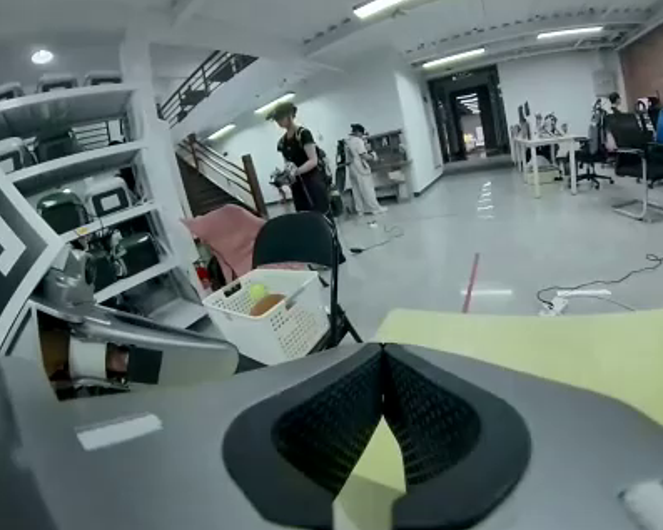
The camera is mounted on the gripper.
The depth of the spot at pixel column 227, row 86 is 164in.
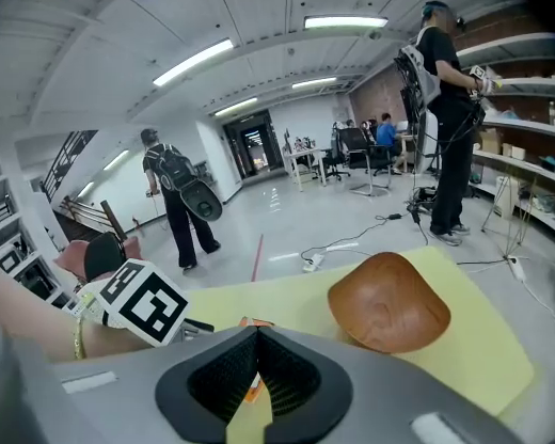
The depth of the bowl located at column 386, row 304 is 12in.
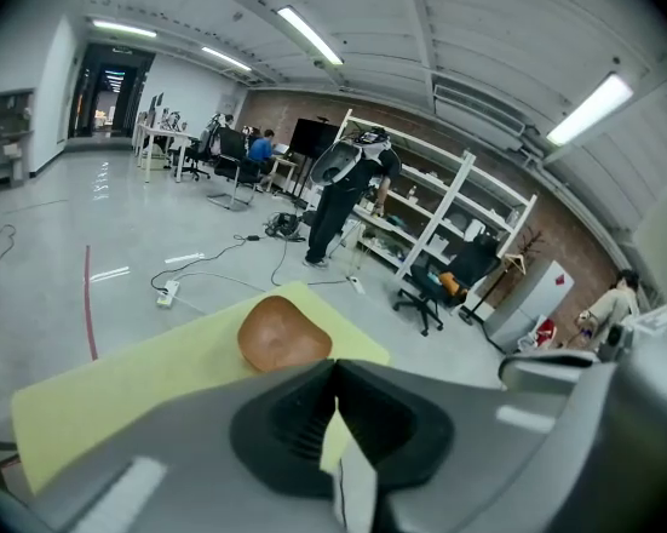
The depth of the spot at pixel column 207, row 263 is 47in.
